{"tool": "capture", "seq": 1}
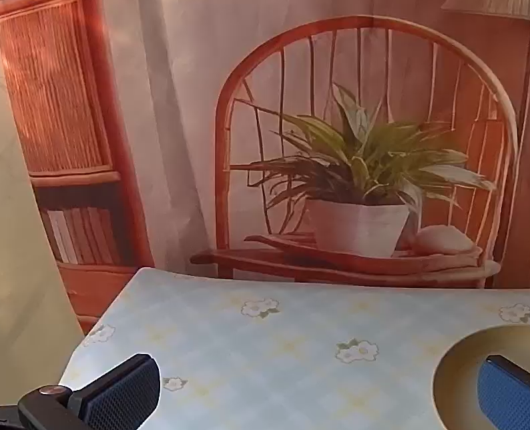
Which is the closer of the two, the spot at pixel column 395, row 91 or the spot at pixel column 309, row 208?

The spot at pixel column 395, row 91

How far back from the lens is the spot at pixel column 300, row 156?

58.9 cm

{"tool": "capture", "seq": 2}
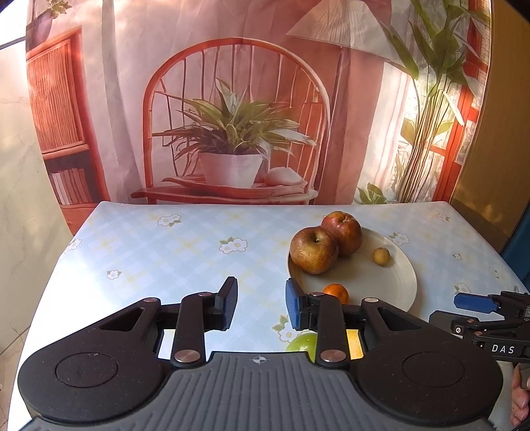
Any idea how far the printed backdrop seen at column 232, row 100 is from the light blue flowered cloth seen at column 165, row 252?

28.5 cm

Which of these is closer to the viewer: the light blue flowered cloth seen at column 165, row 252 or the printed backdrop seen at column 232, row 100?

The light blue flowered cloth

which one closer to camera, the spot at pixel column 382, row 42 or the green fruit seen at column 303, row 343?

The green fruit seen at column 303, row 343

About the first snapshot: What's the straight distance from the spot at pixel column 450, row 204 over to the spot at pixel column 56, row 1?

54.8 cm

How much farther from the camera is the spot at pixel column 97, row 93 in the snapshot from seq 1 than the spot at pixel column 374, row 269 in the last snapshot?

27.1 cm

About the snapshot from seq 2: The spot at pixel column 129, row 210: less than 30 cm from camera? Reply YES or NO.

NO

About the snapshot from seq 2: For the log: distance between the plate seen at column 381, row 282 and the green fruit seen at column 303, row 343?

16.3 cm

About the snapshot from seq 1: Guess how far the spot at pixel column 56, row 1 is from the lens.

53.8 cm

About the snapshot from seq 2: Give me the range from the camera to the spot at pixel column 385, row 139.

47.9 cm

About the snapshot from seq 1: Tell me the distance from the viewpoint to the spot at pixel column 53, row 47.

56.9 cm

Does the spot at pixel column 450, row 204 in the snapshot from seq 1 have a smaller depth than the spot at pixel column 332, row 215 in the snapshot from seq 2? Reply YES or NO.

NO

